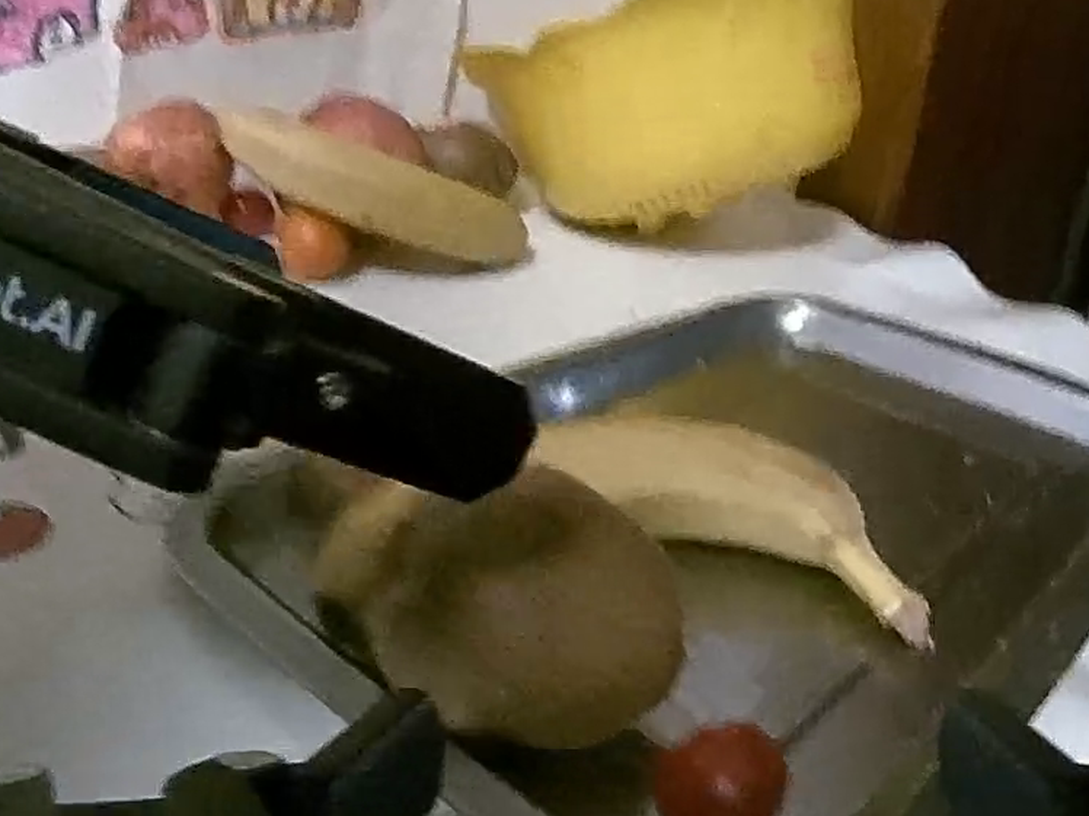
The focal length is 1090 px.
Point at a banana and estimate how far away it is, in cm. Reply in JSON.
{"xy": [737, 479], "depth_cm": 28.8}
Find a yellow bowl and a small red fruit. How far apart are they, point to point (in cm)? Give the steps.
Yellow bowl: pixel (693, 117), depth: about 46.2 cm
Small red fruit: pixel (721, 787), depth: about 19.4 cm
Offset across the image: about 20.8 cm
Depth offset = 46.2 - 19.4 = 26.8 cm
Straight-line distance = sqrt(offset across the image^2 + depth offset^2) = sqrt(20.8^2 + 26.8^2) = 33.9 cm
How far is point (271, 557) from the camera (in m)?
0.261
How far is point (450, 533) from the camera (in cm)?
20.4
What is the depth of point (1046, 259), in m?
0.803
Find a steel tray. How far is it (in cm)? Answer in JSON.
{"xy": [1056, 464], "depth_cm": 37.3}
